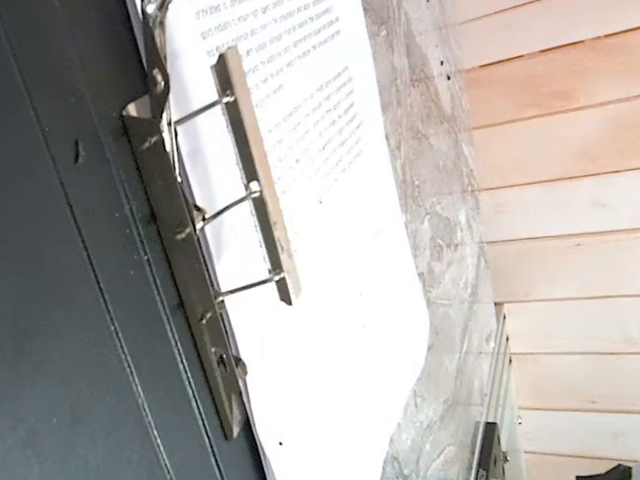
Measured from the camera, the closer of point (x=404, y=411) and point (x=635, y=101) is point (x=404, y=411).
The distance separating point (x=404, y=411) and point (x=23, y=47) is roughly 31.4cm.
The distance from point (x=635, y=101) to point (x=315, y=269) is 60.6cm.
Of the two, point (x=23, y=47) and point (x=444, y=136), the farther is point (x=444, y=136).
Of point (x=620, y=78) and point (x=52, y=315), the more distant from the viewpoint is point (x=620, y=78).
A string stretched from point (x=52, y=315) to point (x=620, y=78) would measure 74.3cm.
The camera's distance to point (x=315, y=269) comes out to 25.8cm.
